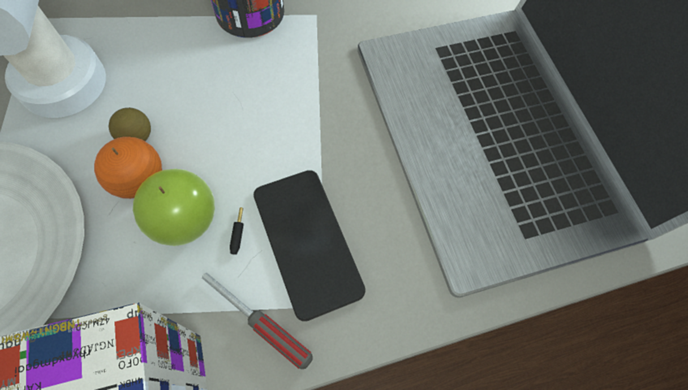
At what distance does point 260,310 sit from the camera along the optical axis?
0.448 metres

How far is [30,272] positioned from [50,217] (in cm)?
5.8

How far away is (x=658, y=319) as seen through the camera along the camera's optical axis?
140.4 cm

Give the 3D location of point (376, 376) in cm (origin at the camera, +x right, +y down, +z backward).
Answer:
(9.0, 51.2, -131.4)

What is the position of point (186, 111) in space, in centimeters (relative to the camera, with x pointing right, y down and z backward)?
(-18.7, -9.8, -55.0)

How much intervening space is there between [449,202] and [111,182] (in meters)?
0.346

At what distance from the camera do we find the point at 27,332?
29.1 cm

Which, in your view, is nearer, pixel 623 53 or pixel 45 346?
pixel 45 346

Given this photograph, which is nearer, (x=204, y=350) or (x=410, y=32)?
(x=204, y=350)

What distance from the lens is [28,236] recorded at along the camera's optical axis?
47.8 centimetres

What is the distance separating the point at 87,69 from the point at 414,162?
38.5cm

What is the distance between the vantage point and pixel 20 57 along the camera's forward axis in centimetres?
47.4

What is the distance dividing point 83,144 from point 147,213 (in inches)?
6.67

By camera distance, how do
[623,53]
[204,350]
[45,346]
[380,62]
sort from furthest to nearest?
[380,62] → [623,53] → [204,350] → [45,346]

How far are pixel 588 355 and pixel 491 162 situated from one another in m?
1.116

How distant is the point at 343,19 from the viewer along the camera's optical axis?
24.34 inches

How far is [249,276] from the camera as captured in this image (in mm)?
472

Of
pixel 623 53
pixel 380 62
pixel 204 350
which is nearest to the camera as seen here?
pixel 204 350

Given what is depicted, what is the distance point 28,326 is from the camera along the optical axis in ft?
1.405

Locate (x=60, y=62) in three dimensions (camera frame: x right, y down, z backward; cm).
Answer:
(-30.8, -14.4, -50.6)

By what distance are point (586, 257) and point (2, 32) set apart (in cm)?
60.6

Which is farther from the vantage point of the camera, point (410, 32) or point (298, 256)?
point (410, 32)

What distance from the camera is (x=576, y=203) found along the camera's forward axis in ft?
1.653
